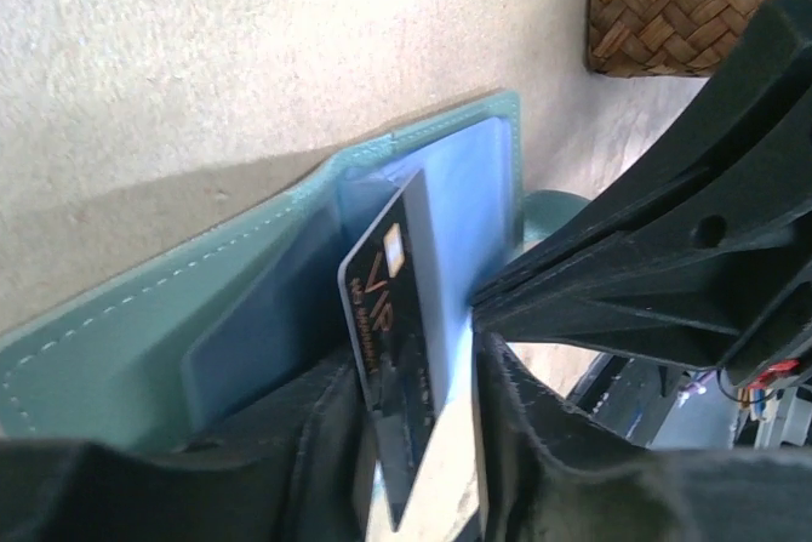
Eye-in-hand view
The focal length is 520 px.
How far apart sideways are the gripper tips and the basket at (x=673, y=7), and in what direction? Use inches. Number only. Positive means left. -3.5
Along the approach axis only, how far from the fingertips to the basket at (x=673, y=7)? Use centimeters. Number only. 11.6
